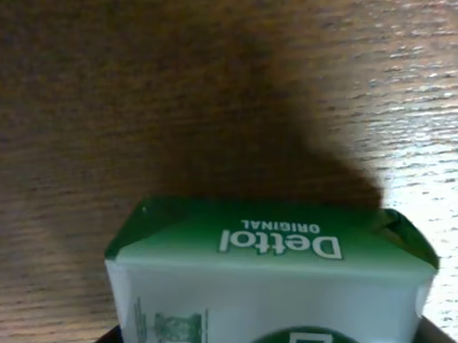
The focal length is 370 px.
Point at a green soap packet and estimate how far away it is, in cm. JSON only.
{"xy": [271, 290], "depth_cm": 6.0}
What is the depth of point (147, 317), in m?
0.06
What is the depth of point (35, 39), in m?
0.07
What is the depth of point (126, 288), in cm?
6.1
